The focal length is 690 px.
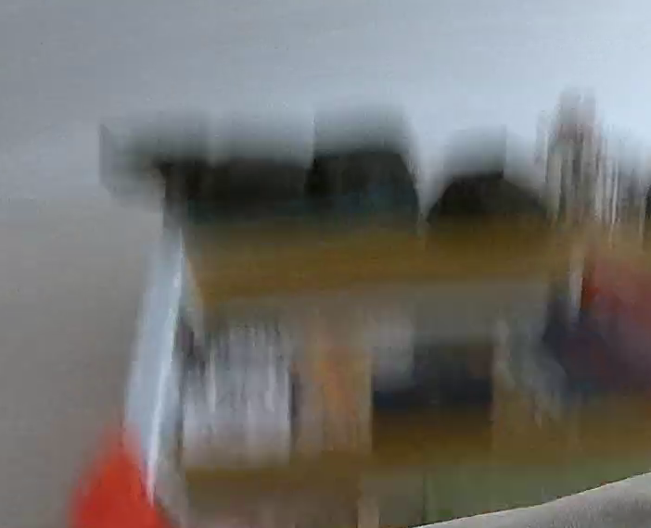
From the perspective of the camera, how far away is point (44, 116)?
3.884 ft

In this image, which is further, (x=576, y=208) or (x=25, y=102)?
(x=25, y=102)

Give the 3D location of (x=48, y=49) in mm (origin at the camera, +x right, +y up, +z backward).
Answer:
(-485, 402, -1135)

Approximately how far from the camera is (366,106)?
47.24 inches

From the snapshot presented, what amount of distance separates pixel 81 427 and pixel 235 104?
0.606m

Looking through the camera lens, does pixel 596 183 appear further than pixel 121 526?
Yes

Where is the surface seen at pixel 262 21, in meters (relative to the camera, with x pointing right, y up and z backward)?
(-0.103, 0.420, -1.136)

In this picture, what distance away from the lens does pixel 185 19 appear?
3.703ft

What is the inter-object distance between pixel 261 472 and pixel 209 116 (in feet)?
2.249

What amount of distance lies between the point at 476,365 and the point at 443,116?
0.571 m

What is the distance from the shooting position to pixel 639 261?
87.2 centimetres

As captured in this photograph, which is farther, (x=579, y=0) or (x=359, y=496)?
(x=579, y=0)

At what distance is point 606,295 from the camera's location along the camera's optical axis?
828 mm

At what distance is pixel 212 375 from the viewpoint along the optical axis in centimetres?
88.6

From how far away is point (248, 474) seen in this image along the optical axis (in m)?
0.748

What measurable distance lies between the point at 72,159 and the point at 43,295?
259mm

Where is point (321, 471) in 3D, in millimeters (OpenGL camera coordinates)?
(-4, -228, -741)

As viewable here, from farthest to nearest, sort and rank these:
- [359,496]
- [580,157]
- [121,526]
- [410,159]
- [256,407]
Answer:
[580,157], [410,159], [256,407], [359,496], [121,526]

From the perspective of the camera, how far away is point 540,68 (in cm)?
117.5

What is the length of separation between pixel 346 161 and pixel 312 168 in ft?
0.153

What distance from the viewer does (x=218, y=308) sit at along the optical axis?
3.189 feet

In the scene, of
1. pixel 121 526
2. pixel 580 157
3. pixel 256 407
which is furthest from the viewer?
pixel 580 157

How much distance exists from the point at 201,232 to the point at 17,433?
17.73 inches
